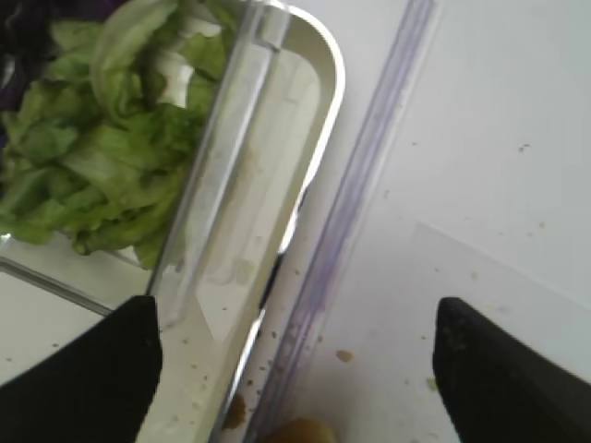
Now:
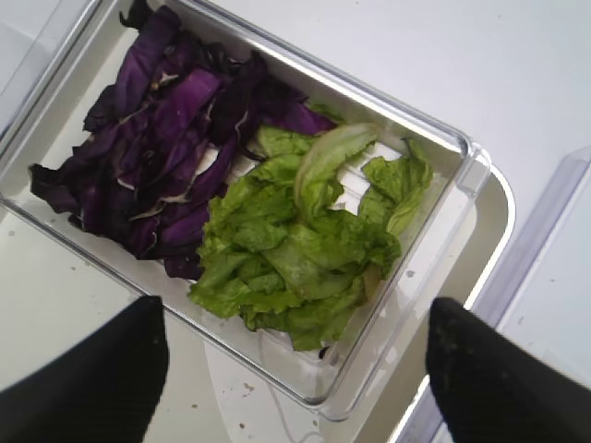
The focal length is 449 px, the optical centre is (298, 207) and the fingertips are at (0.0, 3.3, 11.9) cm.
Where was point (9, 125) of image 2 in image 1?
out of view
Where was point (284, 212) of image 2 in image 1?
[73, 111]
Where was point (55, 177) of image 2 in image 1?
out of view
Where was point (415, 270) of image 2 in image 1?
[221, 150]
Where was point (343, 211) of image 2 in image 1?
[164, 105]
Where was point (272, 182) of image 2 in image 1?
[68, 82]
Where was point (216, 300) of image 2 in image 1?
[29, 226]
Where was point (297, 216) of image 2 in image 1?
[101, 116]
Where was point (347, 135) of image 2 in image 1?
[138, 8]
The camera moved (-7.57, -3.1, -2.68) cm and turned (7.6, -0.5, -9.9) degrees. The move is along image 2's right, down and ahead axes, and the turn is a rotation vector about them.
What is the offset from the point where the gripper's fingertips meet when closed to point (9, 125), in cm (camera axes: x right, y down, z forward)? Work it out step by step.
In image 1: out of view, so can't triangulate
Depth ≈ 26.1 cm
Right of the camera ≈ -16.6 cm
Down from the camera ≈ -4.7 cm
Offset = (right, down, depth) − fingertips = (-16.6, -4.7, 26.1) − (0.0, 3.3, 11.9) = (-16.6, -8.0, 14.2) cm
Is that point where the fingertips would close? no
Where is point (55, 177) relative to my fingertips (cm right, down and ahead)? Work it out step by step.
In image 1: out of view, so can't triangulate
Depth ≈ 24.1 cm
Right of the camera ≈ -12.8 cm
Down from the camera ≈ -1.6 cm
Offset = (right, down, depth) − fingertips = (-12.8, -1.6, 24.1) − (0.0, 3.3, 11.9) = (-12.8, -4.9, 12.2) cm
Is that point where the fingertips would close? no
